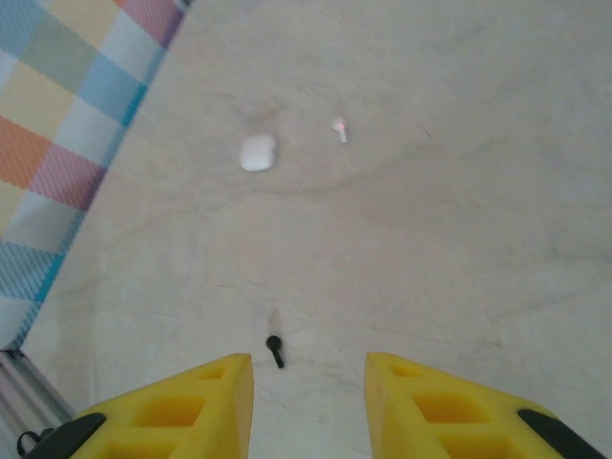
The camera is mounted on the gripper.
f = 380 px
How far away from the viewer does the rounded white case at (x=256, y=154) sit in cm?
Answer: around 44.5 centimeters
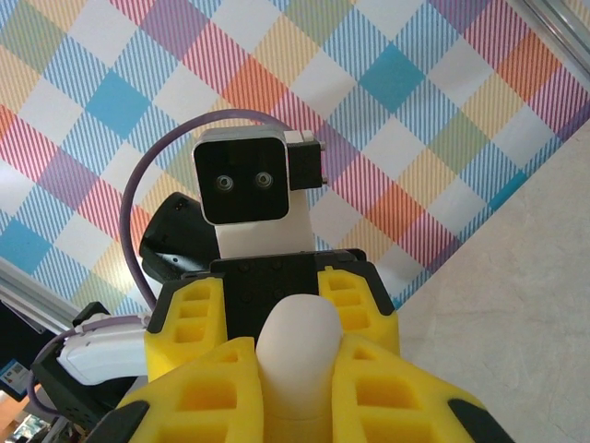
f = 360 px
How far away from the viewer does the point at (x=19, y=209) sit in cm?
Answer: around 69.3 centimeters
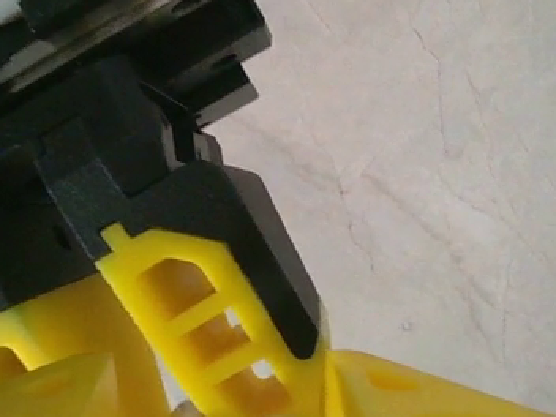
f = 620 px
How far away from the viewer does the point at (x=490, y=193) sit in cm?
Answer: around 38.5 centimeters
